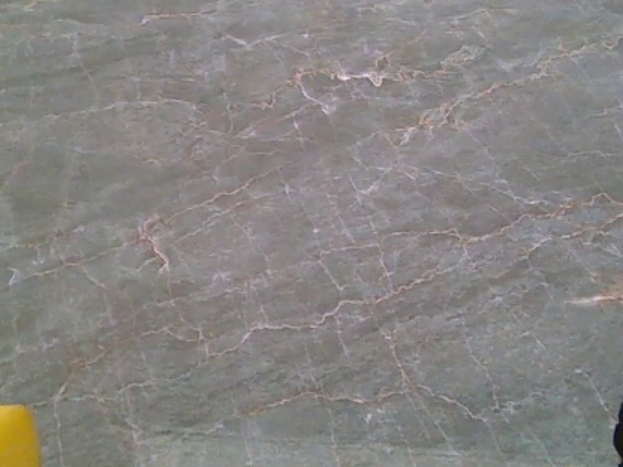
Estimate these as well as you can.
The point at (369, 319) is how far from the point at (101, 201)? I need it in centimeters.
10.1
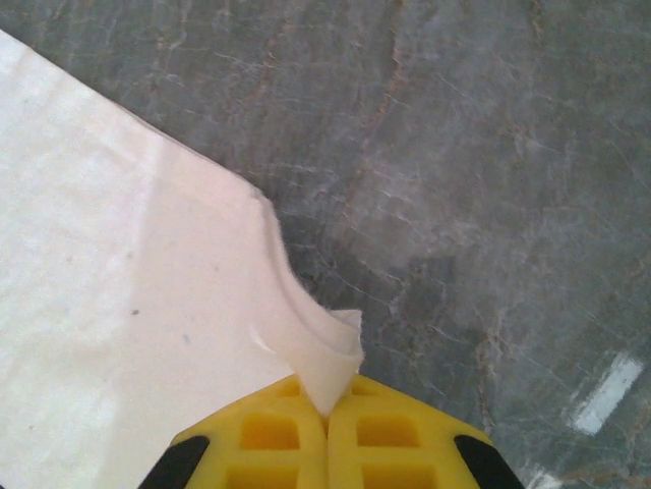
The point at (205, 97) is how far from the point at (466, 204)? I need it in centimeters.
13.5
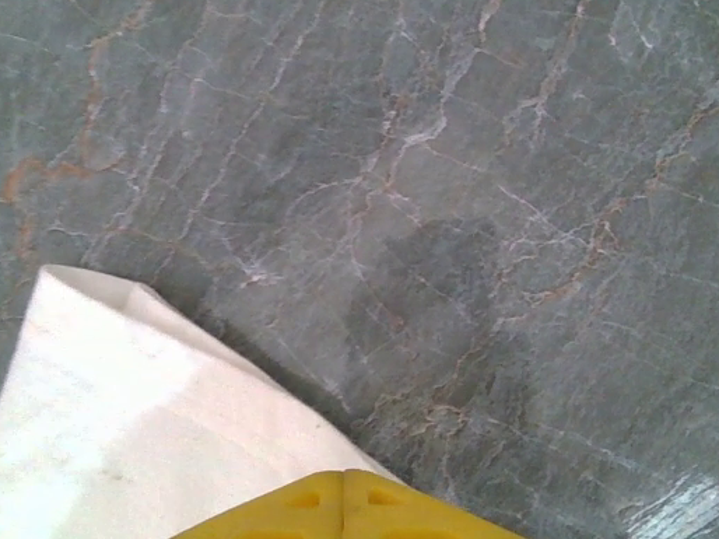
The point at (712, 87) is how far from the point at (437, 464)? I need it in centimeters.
11.9
